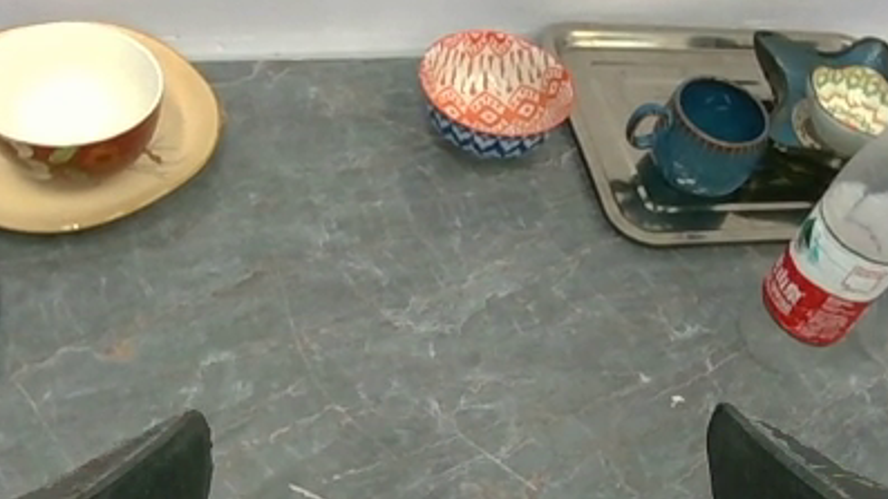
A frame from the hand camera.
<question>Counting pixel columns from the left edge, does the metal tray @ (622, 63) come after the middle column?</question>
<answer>Yes.</answer>
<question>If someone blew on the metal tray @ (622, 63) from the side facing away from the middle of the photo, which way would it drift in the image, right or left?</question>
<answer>Left.</answer>
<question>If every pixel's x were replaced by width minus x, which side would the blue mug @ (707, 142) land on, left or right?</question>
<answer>Left.</answer>
